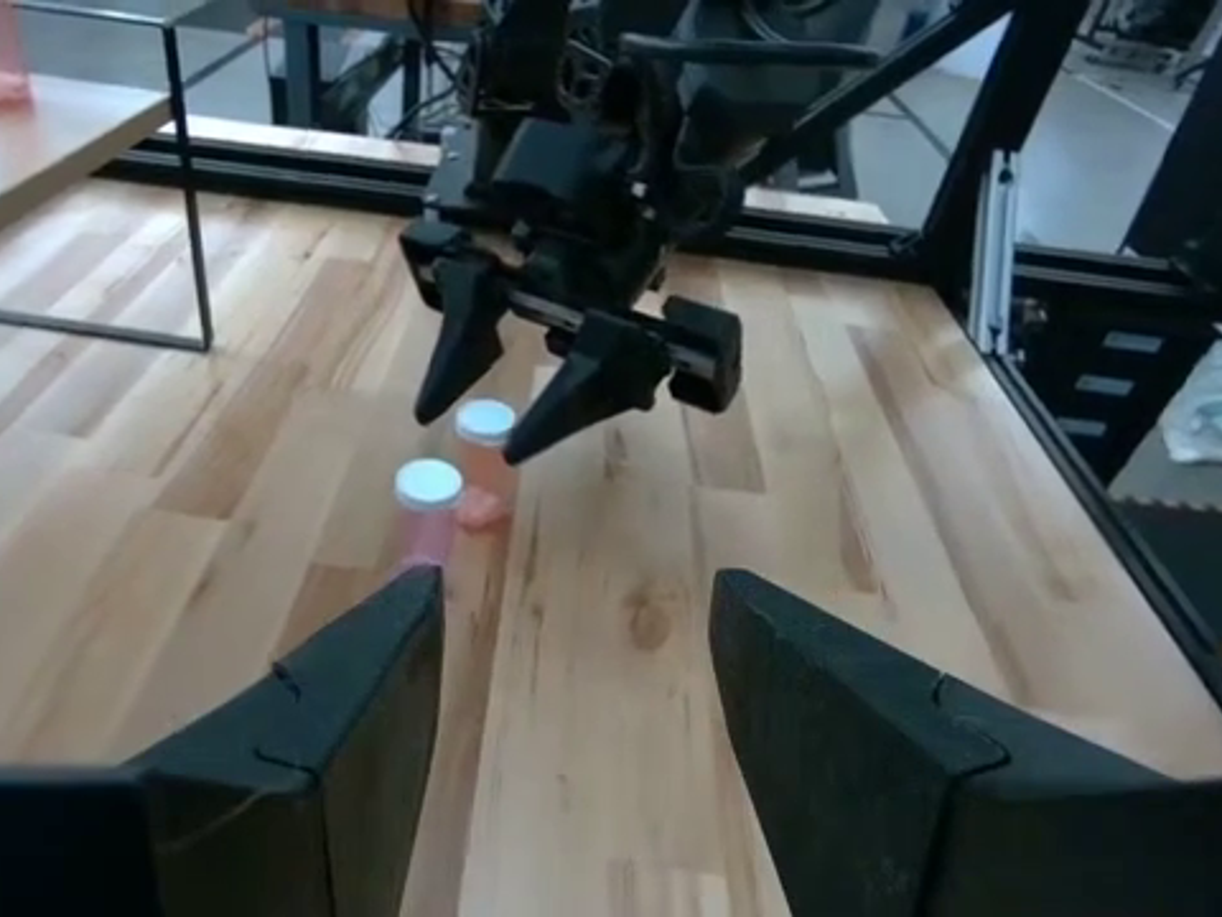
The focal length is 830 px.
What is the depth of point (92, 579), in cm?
35.1
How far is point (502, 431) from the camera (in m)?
0.360
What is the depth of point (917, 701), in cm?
6.9
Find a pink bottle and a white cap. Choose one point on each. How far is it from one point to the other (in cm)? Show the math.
Pink bottle: at (11, 80), depth ≈ 37.7 cm
White cap: at (428, 482), depth ≈ 32.8 cm
Gap in the image plane ≈ 27.2 cm
Depth gap = 37.7 − 32.8 = 4.9 cm
Total distance = √(gap in the image plane² + depth gap²) = √(27.2² + 4.9²) = 27.6 cm
